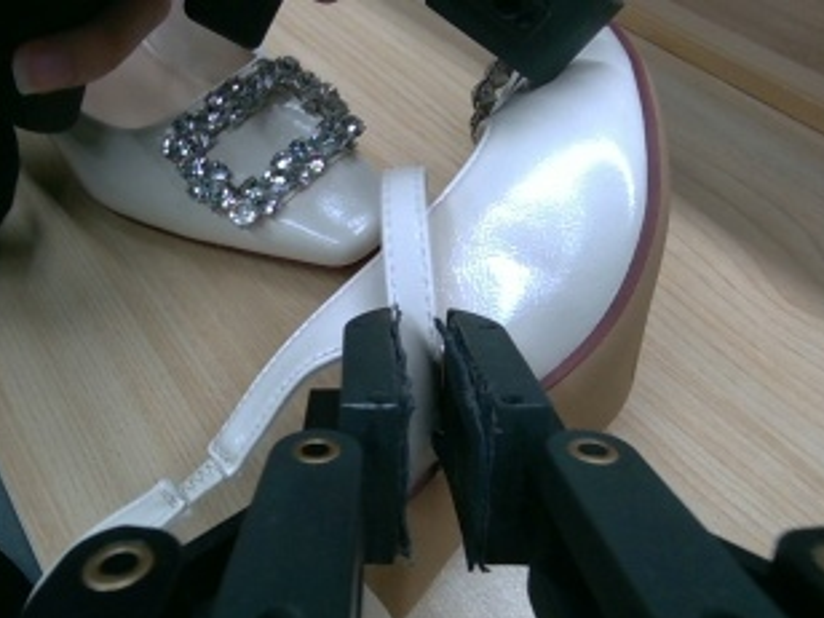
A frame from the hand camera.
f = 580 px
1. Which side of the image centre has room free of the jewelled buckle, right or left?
right
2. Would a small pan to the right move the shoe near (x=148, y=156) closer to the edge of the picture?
yes
